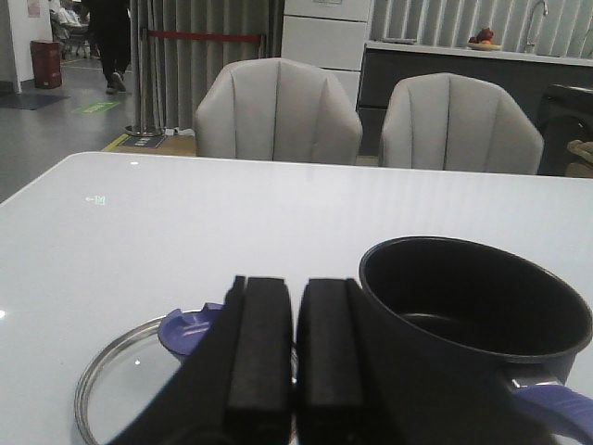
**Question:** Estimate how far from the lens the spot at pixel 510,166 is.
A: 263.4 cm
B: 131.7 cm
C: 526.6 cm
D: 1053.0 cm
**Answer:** B

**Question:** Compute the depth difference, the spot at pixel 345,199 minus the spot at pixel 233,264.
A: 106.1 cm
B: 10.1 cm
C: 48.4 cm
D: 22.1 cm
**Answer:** D

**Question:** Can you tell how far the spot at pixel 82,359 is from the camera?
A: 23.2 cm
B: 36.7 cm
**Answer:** B

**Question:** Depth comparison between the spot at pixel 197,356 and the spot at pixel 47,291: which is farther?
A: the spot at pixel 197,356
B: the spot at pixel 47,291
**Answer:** B

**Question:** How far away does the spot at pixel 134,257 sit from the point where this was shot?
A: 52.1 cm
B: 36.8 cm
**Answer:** A

